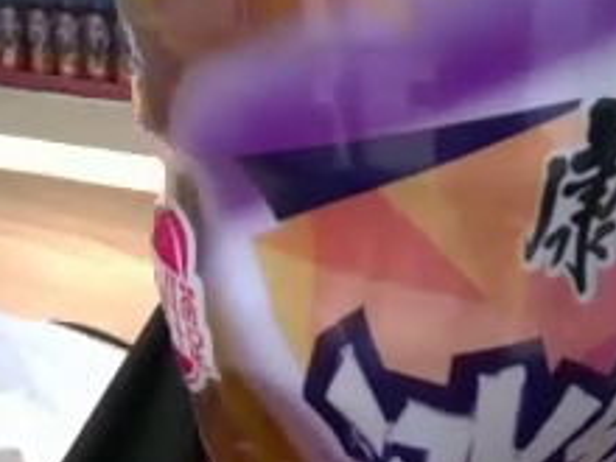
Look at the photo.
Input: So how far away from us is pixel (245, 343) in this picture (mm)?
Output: Depth: 75 millimeters.
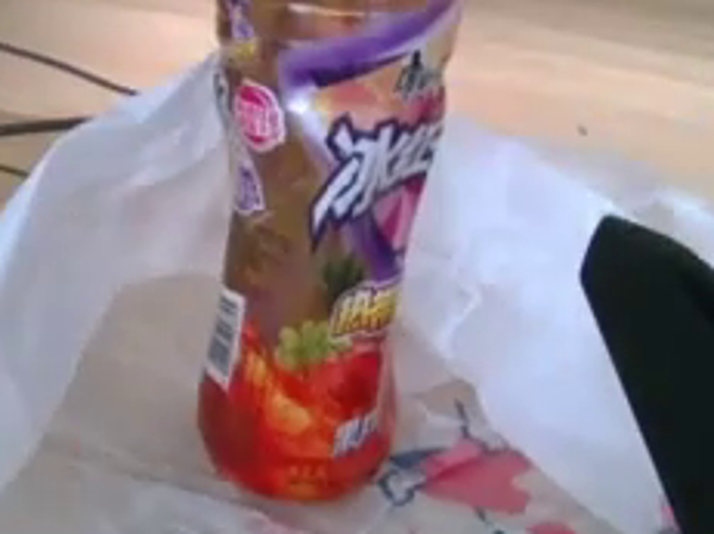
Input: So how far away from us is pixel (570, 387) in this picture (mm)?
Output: Depth: 368 millimeters.
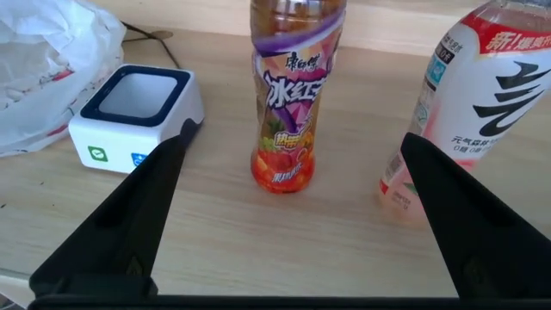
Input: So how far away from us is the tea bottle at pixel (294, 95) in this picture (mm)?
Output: Depth: 197 millimeters.
